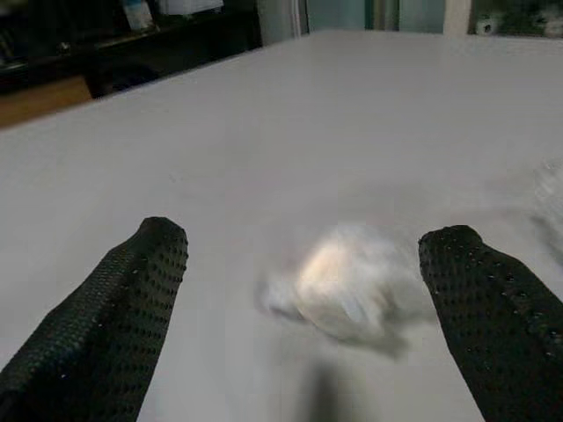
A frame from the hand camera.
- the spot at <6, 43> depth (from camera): 109.3 centimetres.
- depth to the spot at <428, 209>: 19.1 centimetres.
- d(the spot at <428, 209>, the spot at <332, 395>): 11.5 centimetres.
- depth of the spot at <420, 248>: 9.9 centimetres.
